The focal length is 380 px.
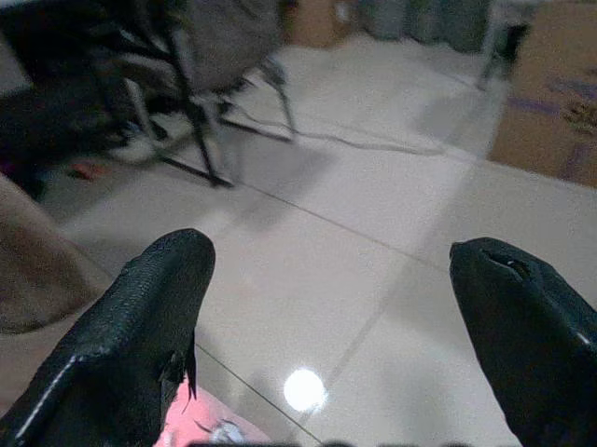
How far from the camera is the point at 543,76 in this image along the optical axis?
1.077m

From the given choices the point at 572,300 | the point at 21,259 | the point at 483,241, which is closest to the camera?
the point at 572,300

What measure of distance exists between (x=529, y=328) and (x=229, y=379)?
2.889 feet

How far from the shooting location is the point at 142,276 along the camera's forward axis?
0.232ft

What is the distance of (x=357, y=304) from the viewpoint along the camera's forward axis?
37.73 inches

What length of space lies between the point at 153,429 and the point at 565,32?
4.204 feet

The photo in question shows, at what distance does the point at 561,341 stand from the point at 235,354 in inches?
35.56

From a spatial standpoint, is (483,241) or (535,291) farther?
(483,241)

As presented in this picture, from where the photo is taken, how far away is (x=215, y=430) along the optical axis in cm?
50.3

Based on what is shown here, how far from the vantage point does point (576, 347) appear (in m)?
0.061

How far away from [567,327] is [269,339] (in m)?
0.899

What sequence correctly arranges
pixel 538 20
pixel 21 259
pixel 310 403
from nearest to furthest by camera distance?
pixel 21 259, pixel 310 403, pixel 538 20

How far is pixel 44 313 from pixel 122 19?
0.858 m

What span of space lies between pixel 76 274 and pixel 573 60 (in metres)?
1.265

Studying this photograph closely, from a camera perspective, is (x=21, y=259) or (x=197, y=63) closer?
(x=21, y=259)

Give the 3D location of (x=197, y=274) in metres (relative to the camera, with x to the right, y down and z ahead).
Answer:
(-0.025, 0.012, 0.089)

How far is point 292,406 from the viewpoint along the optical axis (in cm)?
80.5

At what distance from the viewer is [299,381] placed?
84.0 cm

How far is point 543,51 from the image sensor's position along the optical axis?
1.041m

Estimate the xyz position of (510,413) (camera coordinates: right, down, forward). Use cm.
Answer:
(4.3, 3.9, 7.8)

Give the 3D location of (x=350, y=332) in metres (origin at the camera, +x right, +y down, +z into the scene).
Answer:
(0.116, 0.264, 0.907)

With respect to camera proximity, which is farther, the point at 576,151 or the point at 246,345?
the point at 576,151

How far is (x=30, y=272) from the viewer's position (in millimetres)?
508
